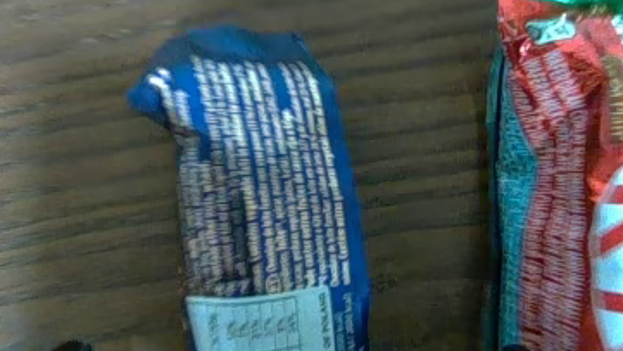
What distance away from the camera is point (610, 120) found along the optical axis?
0.083 m

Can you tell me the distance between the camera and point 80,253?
10.6cm

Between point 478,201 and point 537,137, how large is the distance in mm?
22

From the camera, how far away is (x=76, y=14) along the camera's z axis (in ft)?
0.349

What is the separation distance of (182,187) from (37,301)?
4.4 cm

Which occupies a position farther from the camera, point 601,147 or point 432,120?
point 432,120

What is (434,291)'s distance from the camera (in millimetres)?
109

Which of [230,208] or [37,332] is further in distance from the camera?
[37,332]

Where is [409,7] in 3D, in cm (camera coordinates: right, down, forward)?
(1.9, -3.2, 10.9)

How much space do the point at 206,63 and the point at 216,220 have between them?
24mm

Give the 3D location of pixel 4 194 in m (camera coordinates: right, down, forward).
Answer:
(-0.059, 0.004, 0.105)

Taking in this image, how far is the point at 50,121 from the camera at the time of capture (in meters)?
0.106

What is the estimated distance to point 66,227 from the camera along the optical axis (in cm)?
10.6

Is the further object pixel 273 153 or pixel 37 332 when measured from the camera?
pixel 37 332

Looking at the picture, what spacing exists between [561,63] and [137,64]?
7.5 centimetres

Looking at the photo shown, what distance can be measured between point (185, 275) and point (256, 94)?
0.098 ft

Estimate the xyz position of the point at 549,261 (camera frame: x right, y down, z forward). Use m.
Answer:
(0.037, 0.014, 0.089)

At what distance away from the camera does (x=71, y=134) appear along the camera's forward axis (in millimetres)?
106

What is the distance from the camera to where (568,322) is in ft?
0.282

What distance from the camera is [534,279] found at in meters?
0.092
